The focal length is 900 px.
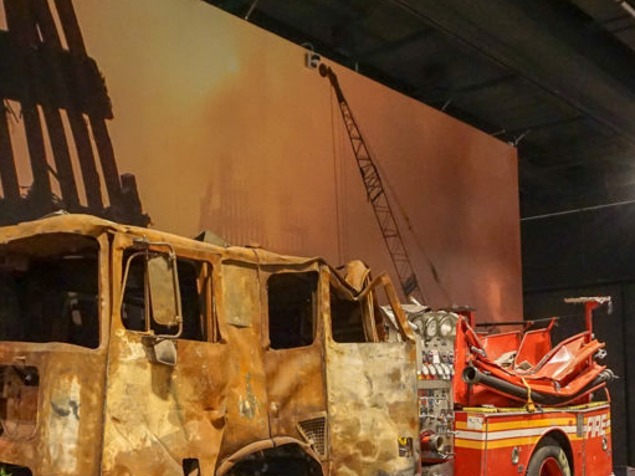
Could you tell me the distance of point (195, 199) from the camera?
7.43 meters

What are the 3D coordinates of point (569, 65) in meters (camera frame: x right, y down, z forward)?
(2.79, -1.92, 10.37)

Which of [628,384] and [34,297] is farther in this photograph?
[628,384]

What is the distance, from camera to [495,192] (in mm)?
11931

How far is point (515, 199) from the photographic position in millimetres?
12415

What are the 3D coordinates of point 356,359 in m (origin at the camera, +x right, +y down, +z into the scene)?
(0.25, 0.81, 5.99)

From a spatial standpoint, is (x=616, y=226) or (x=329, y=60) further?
(x=616, y=226)

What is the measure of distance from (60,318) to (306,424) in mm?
1689

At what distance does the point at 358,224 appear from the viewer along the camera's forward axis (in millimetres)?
9318

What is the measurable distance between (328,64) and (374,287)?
350 centimetres

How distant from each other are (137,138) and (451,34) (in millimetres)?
3604

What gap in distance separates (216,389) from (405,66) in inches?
276

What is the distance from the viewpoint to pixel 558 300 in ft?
53.2

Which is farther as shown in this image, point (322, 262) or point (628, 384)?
point (628, 384)

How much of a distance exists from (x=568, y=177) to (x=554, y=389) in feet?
26.8

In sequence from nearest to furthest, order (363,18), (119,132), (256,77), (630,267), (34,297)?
(34,297), (119,132), (256,77), (363,18), (630,267)

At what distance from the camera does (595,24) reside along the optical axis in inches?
416

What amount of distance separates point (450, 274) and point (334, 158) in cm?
251

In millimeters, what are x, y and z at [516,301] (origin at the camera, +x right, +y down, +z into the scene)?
(2622, 846, 12211)

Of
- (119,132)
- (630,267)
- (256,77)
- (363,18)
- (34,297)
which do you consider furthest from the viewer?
(630,267)

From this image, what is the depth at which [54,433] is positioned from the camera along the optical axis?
415cm

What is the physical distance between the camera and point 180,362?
482cm

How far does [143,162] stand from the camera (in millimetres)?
7078
